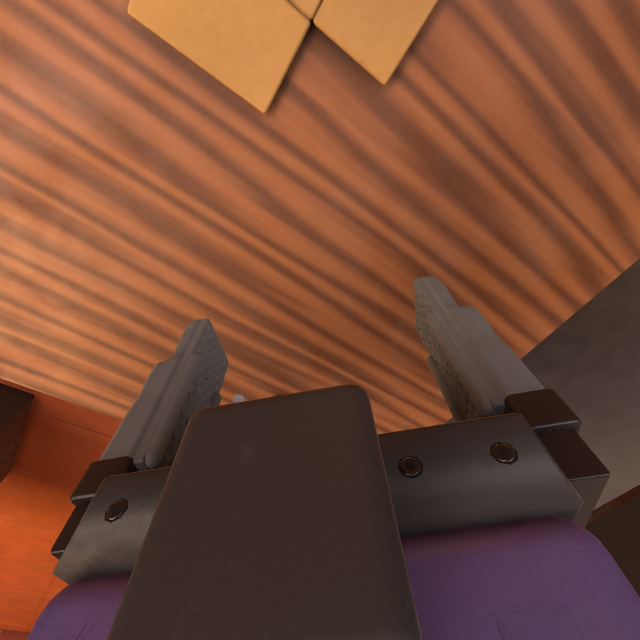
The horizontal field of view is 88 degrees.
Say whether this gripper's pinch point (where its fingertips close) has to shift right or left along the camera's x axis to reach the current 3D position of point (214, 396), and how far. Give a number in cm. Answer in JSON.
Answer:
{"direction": "left", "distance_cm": 4.3}

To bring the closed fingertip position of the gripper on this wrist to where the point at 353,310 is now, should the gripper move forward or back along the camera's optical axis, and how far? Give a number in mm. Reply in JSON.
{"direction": "forward", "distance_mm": 112}

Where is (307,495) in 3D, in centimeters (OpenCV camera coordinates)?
(-0.2, 2.2, 4.1)

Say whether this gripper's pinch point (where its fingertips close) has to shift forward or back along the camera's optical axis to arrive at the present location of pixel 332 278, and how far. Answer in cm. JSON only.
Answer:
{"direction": "forward", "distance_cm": 9.6}

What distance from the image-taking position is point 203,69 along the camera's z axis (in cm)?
18.1

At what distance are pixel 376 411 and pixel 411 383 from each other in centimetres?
4.7

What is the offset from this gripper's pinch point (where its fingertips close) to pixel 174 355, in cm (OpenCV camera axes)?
(-5.6, 1.3, -2.6)

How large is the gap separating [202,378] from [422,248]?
0.602ft

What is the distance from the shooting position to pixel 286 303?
10.39 inches

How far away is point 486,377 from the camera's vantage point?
0.302 ft

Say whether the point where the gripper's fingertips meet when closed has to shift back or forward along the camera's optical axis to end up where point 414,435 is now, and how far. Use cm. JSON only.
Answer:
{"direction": "back", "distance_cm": 8.9}

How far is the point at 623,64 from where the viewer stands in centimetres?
19.3

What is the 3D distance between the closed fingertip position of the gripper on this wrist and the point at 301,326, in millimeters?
118

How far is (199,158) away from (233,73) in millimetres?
51

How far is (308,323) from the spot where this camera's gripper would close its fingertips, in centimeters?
11.7

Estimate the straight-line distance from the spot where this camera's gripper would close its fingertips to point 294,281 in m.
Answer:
0.102

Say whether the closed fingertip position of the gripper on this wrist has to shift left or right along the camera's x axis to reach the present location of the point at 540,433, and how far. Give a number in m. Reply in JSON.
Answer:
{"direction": "right", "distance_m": 0.053}

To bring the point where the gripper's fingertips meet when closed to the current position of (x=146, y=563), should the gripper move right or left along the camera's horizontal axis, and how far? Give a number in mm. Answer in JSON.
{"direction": "left", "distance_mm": 18}

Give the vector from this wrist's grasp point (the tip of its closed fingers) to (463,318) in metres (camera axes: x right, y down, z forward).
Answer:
(0.052, -0.002, -0.044)

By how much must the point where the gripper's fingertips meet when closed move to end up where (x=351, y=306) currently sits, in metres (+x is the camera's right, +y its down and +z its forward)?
(0.028, -0.012, 0.110)
